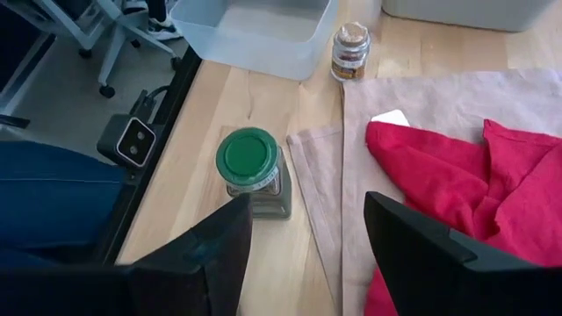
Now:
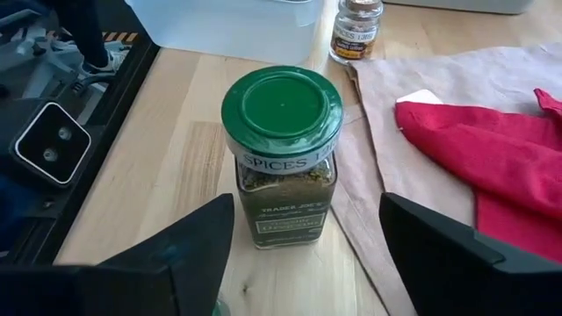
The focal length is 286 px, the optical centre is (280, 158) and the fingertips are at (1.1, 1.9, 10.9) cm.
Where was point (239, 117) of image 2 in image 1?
[223, 162]
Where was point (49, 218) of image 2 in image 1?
[133, 185]
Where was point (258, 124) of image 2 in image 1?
[232, 167]
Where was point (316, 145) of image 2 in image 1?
[258, 179]
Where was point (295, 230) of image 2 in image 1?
[269, 212]
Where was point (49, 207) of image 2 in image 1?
[133, 179]
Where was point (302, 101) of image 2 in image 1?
[257, 153]
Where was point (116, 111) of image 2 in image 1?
[170, 114]
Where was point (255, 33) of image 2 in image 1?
[270, 56]
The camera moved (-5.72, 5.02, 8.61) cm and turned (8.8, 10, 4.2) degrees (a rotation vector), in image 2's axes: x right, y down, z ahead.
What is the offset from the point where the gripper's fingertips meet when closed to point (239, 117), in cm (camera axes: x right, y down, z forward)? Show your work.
Same point in image 1: (223, 162)
Lens distortion: small
Without the rotation = (223, 162) rotated by (-8.8, -10, -4.2) degrees = (169, 214)
Shift in y = 214 - 117 = 97 px
Pixels from centre = 214 - 158 = 56 px
Depth = (focal length * move down - pixels from centre * move ahead) / shift = (286 * 5.02 - 56 * 8.61) / 97 = (1435.72 - 482.16) / 97 = 953.56 / 97 = 9.8 cm
Right of the camera = (x - centre x) * depth / focal length = (239 - 280) * 9.8 / 286 = -1.4 cm
Down from the camera = (y - centre y) * depth / focal length = (117 - 158) * 9.8 / 286 = -1.4 cm
From the fingertips = (right, down, depth) - fingertips = (-1.4, -1.4, 9.8) - (1.1, 1.9, 10.9) = (-2.5, -3.3, -1.1) cm
Is that point where the fingertips would close? no
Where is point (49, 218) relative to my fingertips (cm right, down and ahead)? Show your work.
Same point in image 1: (133, 185)
Lens distortion: small
Without the rotation = (133, 185) rotated by (-8.8, -10, -4.2) degrees = (61, 251)
Shift in y = 251 - 218 = 33 px
Pixels from centre = 251 - 158 = 93 px
Depth = (focal length * move down - pixels from centre * move ahead) / shift = (286 * 5.02 - 93 * 8.61) / 33 = (1435.72 - 800.73) / 33 = 634.99 / 33 = 19.2 cm
Right of the camera: about -15.7 cm
Down from the camera: about 4.1 cm
From the fingertips = (right, down, depth) - fingertips = (-15.7, 4.1, 19.2) - (1.1, 1.9, 10.9) = (-16.8, 2.2, 8.3) cm
Is that point where the fingertips would close? no
